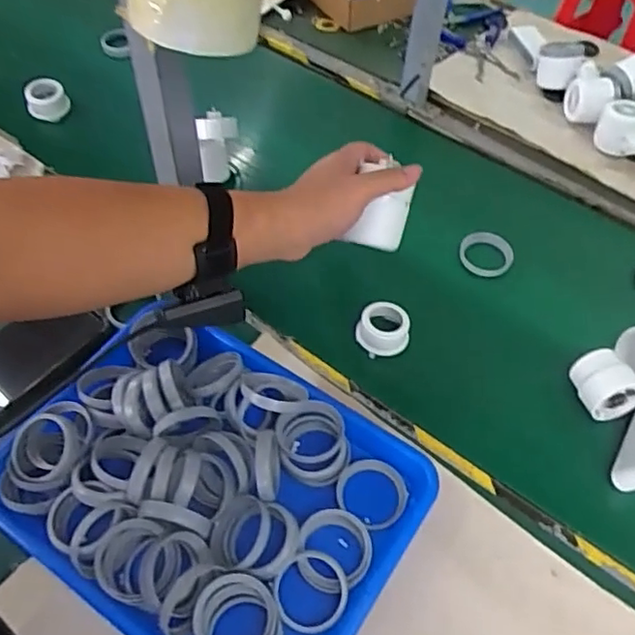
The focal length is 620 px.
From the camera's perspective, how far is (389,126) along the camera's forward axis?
936 mm

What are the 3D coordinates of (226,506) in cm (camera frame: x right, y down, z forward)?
(-7.7, 16.0, 52.8)

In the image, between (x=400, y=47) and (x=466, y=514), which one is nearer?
(x=466, y=514)

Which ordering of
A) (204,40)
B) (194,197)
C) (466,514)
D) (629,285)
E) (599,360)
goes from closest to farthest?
1. (204,40)
2. (194,197)
3. (466,514)
4. (599,360)
5. (629,285)

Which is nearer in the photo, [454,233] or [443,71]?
[454,233]

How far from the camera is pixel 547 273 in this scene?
719 millimetres

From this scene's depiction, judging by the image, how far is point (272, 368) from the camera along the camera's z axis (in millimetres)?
600

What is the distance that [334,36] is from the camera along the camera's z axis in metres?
1.045

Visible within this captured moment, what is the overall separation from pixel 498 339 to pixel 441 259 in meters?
0.122

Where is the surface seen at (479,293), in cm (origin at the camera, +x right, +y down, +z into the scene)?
(18.3, -2.7, 70.3)

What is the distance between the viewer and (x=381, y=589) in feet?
1.619

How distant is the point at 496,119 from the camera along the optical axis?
90.8 cm

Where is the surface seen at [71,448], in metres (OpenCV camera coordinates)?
(-0.218, 0.116, 0.552)

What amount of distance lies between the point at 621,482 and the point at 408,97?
0.602m

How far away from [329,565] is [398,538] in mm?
64

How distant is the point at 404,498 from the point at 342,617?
11.6 cm

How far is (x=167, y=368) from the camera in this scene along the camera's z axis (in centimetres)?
56.9

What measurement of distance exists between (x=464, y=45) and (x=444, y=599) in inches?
33.53

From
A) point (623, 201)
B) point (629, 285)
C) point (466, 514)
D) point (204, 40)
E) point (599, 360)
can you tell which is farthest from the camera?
point (623, 201)

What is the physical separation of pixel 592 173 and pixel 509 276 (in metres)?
0.228

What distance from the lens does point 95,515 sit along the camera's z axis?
19.63 inches

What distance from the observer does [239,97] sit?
103.0 cm
